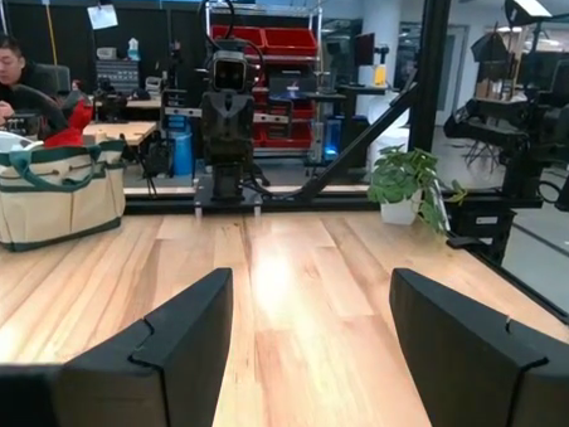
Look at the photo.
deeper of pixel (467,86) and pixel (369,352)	Pixel (467,86).
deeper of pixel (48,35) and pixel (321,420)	Pixel (48,35).
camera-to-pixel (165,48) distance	4.60 m.
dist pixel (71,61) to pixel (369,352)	5.13 m.
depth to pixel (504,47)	5.04 m.
